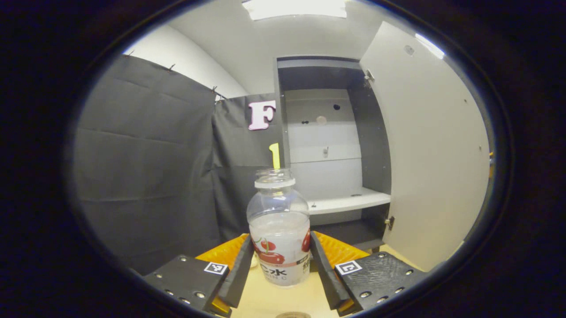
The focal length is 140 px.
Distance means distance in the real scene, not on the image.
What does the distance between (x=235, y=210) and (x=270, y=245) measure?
69.1 cm

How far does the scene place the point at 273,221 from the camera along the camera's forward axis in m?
0.117

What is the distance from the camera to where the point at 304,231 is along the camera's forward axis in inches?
4.66

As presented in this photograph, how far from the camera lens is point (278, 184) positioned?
0.125m

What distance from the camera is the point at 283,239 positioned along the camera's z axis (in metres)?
0.110

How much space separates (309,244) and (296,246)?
0.068ft

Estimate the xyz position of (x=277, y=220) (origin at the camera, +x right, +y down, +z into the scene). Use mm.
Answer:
(-3, 60, 117)

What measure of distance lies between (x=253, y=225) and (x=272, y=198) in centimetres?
3.6

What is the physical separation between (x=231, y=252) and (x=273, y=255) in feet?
0.135

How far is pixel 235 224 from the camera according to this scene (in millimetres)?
714

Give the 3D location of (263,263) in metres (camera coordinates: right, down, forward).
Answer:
(-0.019, 0.127, 0.115)

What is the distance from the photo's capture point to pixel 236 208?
0.715m

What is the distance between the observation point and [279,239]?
110 mm

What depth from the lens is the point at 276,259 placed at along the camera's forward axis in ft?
0.362

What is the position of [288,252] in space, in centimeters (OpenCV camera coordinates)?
(0.7, 10.0, 11.0)

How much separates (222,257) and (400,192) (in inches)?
12.77
